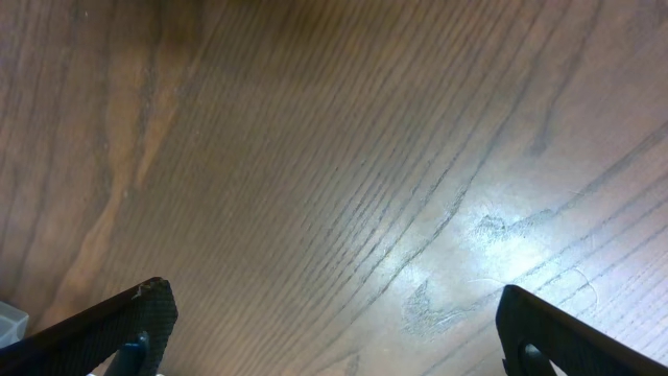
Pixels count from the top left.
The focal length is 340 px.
Input: Less than 10 inches between the lens and the surface at (179, 216)?
A) Yes
B) No
Output: A) Yes
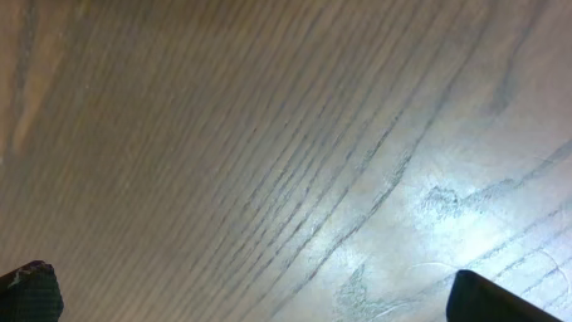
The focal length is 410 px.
Input: Less than 5 inches between the lens and the surface at (142, 117)?
A) Yes
B) No
Output: B) No
